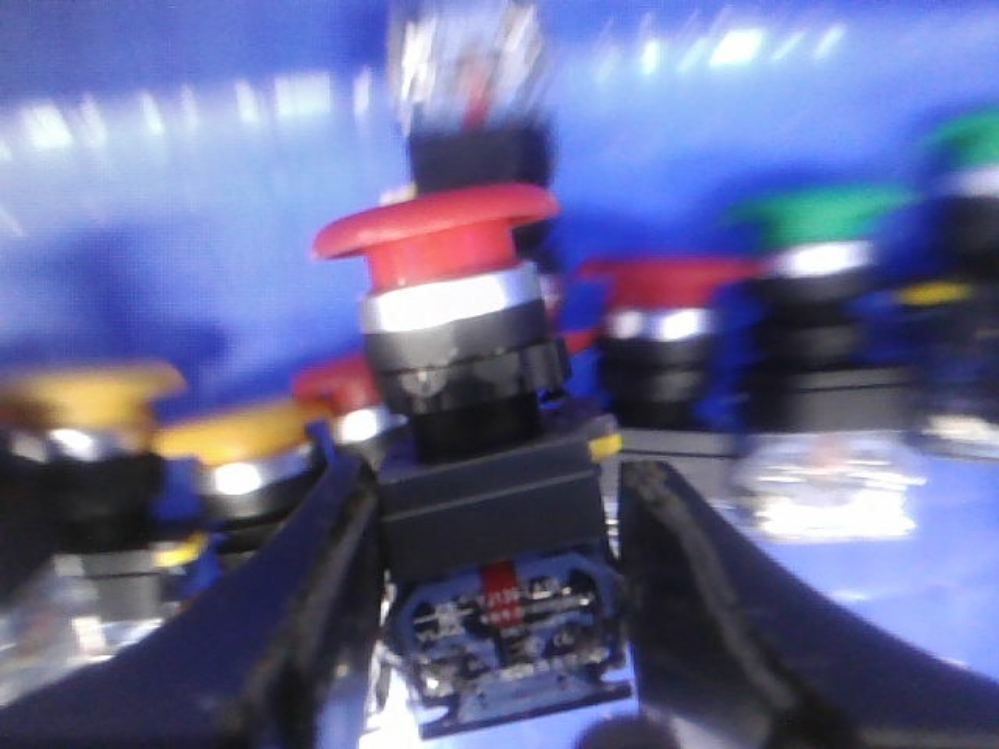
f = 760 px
Relative to the yellow button @ (x=261, y=429), does the red button @ (x=442, y=234) belong to the background or the foreground of the shot? The foreground.
Does the right side of the frame lie nearer to the yellow button @ (x=261, y=429) than the left side does? No.
With x growing to the right, is centre_x minus the yellow button @ (x=261, y=429)'s x greater than zero? Yes.
